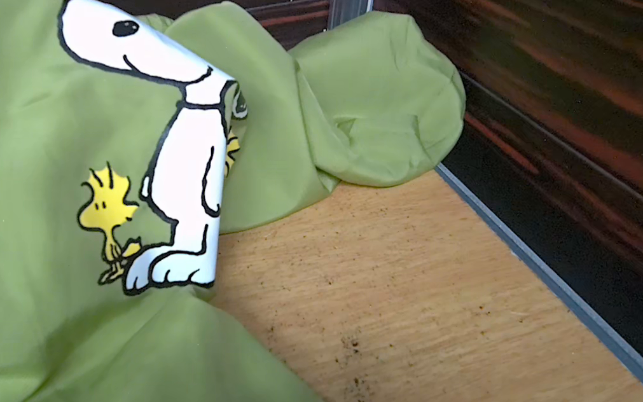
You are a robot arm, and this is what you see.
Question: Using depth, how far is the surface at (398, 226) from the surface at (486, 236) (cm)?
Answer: Approximately 5.0 centimetres.

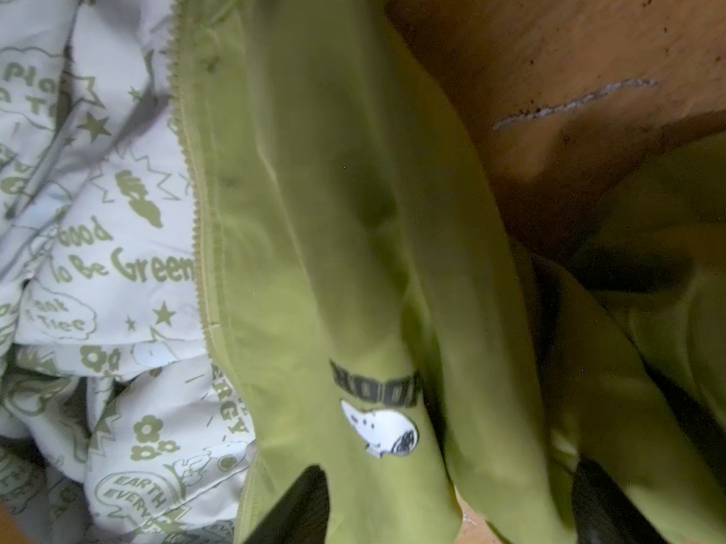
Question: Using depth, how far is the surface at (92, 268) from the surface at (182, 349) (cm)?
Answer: Approximately 5.8 centimetres.

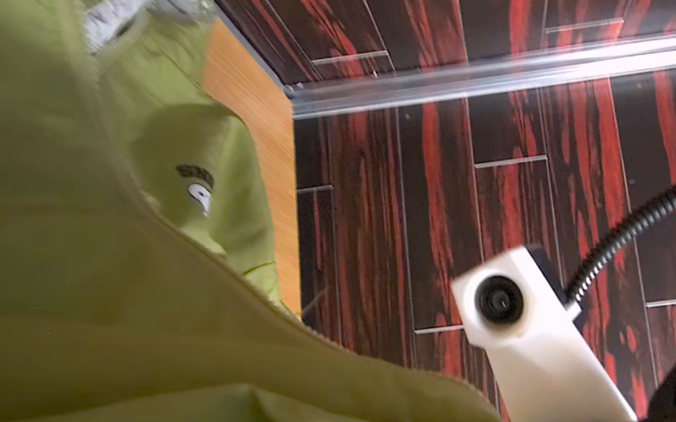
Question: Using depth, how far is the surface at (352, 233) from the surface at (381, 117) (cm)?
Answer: Approximately 17.9 centimetres.

